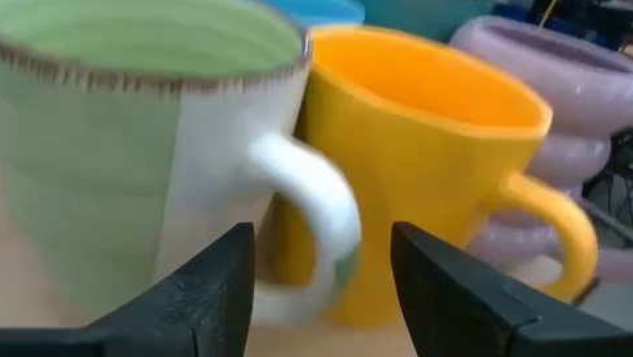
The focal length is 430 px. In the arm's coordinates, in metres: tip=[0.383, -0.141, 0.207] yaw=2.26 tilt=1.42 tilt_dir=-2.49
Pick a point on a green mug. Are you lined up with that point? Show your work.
Green mug: at (151, 124)
Where the gripper would land if lowered vertically: (328, 236)
Offset right in the image ≈ -0.044 m
Offset up in the image ≈ -0.004 m
Image right, in the arm's axes = (cos(yaw), sin(yaw)) = (cos(2.26), sin(2.26)) = (-0.636, 0.772)
Image up, in the arm's axes = (-sin(yaw), cos(yaw)) = (-0.772, -0.636)
Move = offset right × image right + offset up × image up = -0.044 × (-0.636, 0.772) + (-0.004) × (-0.772, -0.636) = (0.031, -0.031) m
New position = tip + move = (0.383, -0.141) + (0.031, -0.031) = (0.414, -0.172) m
Length of the move = √(0.031² + (-0.031)²) = 0.044 m
Lined up (within 0.02 m)? 0.044 ≥ 0.02, so no
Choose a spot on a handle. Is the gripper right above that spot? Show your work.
Handle: at (304, 175)
Where the gripper would land if lowered vertically: (328, 236)
Offset right in the image ≈ -0.010 m
Offset up in the image ≈ 0.000 m
Image right, in the arm's axes = (cos(yaw), sin(yaw)) = (cos(2.26), sin(2.26)) = (-0.636, 0.772)
Image up, in the arm's axes = (-sin(yaw), cos(yaw)) = (-0.772, -0.636)
Move = offset right × image right + offset up × image up = -0.010 × (-0.636, 0.772) + 0.000 × (-0.772, -0.636) = (0.006, -0.008) m
New position = tip + move = (0.383, -0.141) + (0.006, -0.008) = (0.389, -0.149) m
Length of the move = √(0.006² + (-0.008)²) = 0.010 m
Lined up (within 0.02 m)? 0.010 < 0.02, so yes
